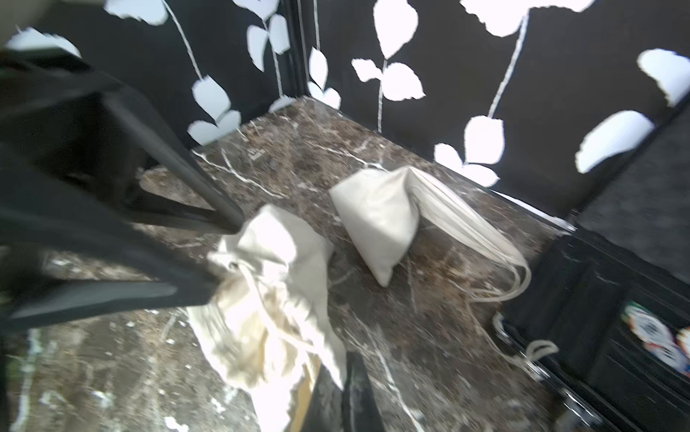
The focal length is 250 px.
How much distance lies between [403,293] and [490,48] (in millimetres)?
381

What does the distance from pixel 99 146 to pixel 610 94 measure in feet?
1.720

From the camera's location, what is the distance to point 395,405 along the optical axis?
276 millimetres

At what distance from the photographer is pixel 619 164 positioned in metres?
0.329

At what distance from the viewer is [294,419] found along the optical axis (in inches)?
3.56

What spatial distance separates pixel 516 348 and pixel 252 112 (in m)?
0.748

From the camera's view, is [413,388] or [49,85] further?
[413,388]

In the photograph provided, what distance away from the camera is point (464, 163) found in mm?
530

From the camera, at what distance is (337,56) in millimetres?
621

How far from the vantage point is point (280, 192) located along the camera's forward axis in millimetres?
489

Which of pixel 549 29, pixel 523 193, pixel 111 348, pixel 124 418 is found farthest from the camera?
pixel 523 193

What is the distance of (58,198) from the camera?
0.240 ft

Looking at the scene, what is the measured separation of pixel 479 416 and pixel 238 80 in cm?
77.1

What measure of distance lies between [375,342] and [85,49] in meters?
0.666

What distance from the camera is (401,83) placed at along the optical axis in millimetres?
538

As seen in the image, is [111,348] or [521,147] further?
[521,147]

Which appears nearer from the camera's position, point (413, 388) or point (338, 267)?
point (413, 388)

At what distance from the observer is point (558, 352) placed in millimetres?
285

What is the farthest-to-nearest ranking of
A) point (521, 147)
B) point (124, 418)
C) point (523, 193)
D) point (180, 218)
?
1. point (523, 193)
2. point (521, 147)
3. point (124, 418)
4. point (180, 218)

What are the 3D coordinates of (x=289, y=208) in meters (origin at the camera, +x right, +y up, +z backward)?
(-0.106, 0.013, -0.461)

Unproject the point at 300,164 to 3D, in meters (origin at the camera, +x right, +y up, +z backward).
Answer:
(-0.098, 0.104, -0.540)

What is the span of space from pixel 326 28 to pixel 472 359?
684mm

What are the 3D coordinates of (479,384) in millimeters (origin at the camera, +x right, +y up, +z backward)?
(157, -184, -287)
